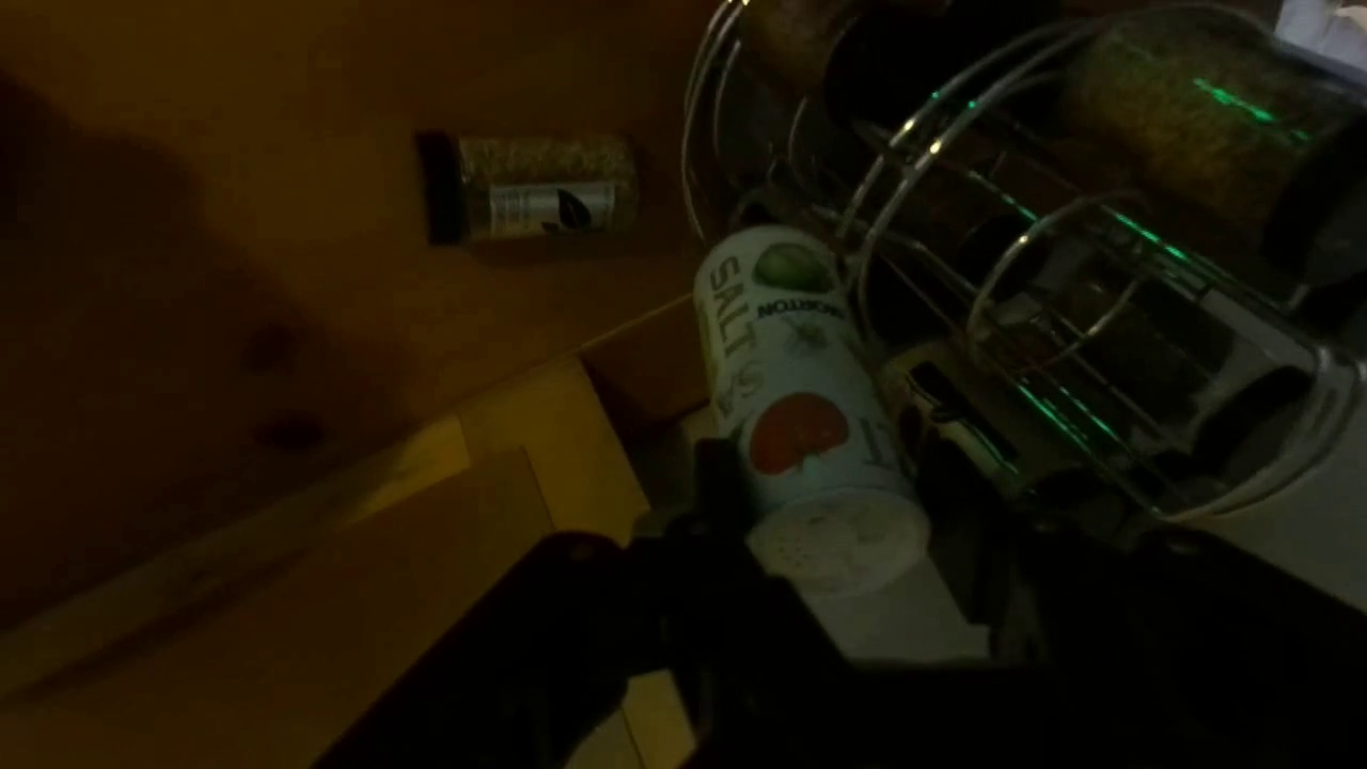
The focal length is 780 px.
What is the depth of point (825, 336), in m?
0.18
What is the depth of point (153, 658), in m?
0.38
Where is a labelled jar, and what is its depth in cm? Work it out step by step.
Position in the image: (549, 187)
Edge pixels: (421, 190), (638, 174)
Apparent span = sqrt((638 - 421)**2 + (190 - 174)**2) = 218 px
True span ~ 8.9 cm
Distance = focal length * true span / apparent span = 780 * 8.9 / 218 = 31.8 cm
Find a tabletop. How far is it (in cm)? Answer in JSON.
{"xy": [354, 288], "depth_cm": 36.1}
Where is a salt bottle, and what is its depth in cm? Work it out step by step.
Position in the image: (784, 330)
Edge pixels: (727, 438), (881, 387)
Apparent span = sqrt((881 - 727)**2 + (438 - 387)**2) = 162 px
True span ~ 3.6 cm
Distance = focal length * true span / apparent span = 780 * 3.6 / 162 = 17.3 cm
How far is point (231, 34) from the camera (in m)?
0.28
